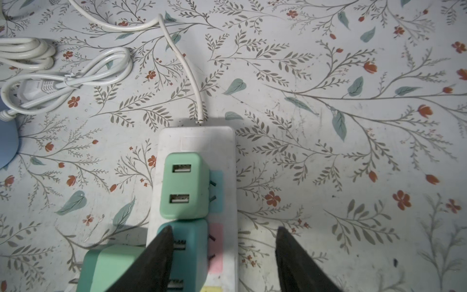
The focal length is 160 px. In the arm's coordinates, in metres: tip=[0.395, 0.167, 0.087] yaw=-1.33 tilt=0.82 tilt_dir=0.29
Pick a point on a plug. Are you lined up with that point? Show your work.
Plug: pixel (185, 179)
Going straight down, the gripper lands at: (226, 226)
Offset right in the picture ≈ -0.024 m
Offset up in the picture ≈ 0.029 m
Picture right, in the arm's axes = (cos(yaw), sin(yaw)) = (cos(-1.33), sin(-1.33)) = (0.238, -0.971)
Picture up, in the arm's axes = (-sin(yaw), cos(yaw)) = (0.971, 0.238)
Move = offset right × picture right + offset up × picture up = -0.024 × (0.238, -0.971) + 0.029 × (0.971, 0.238) = (0.022, 0.030) m
Goal = tip + move = (0.395, 0.167) + (0.022, 0.030) = (0.417, 0.197) m
Length of the move = √(0.022² + 0.030²) = 0.037 m
Lined up (within 0.02 m)? 0.037 ≥ 0.02, so no
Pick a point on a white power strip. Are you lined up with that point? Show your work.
White power strip: pixel (211, 141)
Going straight down, the gripper lands at: (226, 226)
Offset right in the picture ≈ -0.014 m
Offset up in the picture ≈ 0.070 m
Picture right, in the arm's axes = (cos(yaw), sin(yaw)) = (cos(-1.33), sin(-1.33)) = (0.238, -0.971)
Picture up, in the arm's axes = (-sin(yaw), cos(yaw)) = (0.971, 0.238)
Move = offset right × picture right + offset up × picture up = -0.014 × (0.238, -0.971) + 0.070 × (0.971, 0.238) = (0.065, 0.030) m
Goal = tip + move = (0.395, 0.167) + (0.065, 0.030) = (0.460, 0.197) m
Length of the move = √(0.065² + 0.030²) = 0.072 m
Lined up (within 0.02 m)? 0.072 ≥ 0.02, so no
